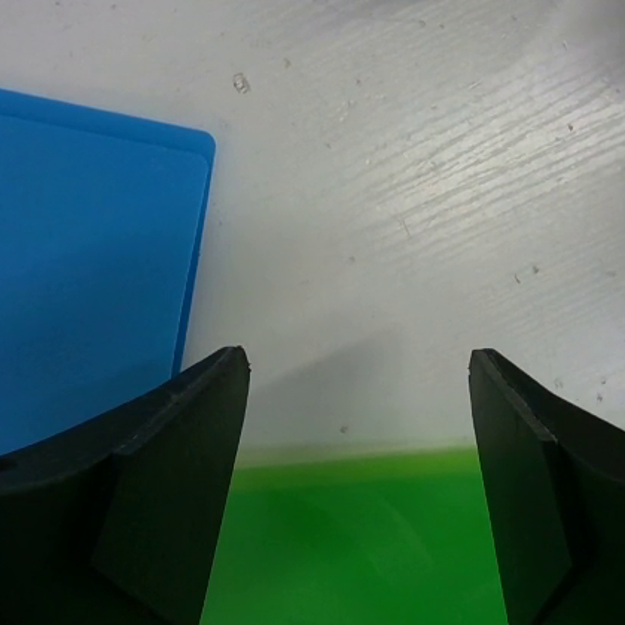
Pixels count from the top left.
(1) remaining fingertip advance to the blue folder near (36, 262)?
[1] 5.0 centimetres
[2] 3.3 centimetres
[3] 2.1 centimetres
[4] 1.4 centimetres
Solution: 1
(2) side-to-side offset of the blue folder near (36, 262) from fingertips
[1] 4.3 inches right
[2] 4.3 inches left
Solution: 2
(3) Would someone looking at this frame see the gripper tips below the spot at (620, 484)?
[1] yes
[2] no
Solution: 2
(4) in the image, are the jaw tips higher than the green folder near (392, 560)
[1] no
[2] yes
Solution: 2
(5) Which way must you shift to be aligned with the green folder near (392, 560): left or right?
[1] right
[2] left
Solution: 1
